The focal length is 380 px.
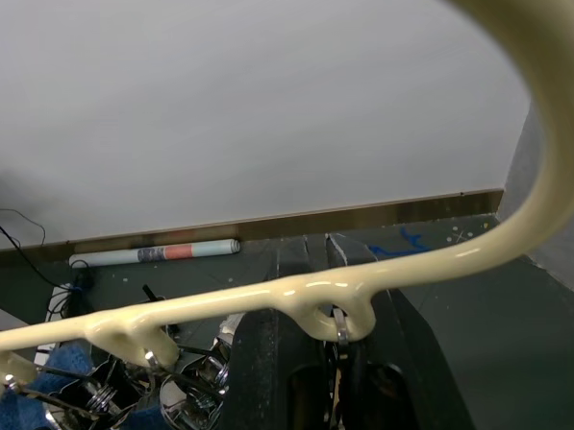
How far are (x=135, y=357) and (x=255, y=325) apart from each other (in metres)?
0.027

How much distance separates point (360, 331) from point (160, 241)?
118.9cm

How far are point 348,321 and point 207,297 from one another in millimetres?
25

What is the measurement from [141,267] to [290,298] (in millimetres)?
1195

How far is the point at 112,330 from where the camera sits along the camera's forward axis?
0.067 m

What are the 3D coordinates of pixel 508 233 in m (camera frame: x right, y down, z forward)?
(0.037, 0.003, 0.064)

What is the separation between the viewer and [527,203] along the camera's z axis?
62mm

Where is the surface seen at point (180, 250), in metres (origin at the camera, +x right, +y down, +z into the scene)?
(-0.324, 0.110, 1.137)

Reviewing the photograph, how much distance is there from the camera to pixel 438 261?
0.063 metres

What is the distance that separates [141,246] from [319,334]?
4.009 ft

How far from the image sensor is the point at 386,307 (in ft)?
0.234

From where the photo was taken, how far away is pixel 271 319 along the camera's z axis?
2.61 inches

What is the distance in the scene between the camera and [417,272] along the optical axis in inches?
2.44

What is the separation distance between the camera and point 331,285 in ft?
0.205

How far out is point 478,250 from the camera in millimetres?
64

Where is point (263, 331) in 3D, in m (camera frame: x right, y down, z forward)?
(-0.004, 0.020, 0.064)

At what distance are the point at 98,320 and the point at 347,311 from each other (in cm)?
4.5

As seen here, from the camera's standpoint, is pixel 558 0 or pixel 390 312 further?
pixel 390 312

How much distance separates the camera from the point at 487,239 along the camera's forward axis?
0.065 m
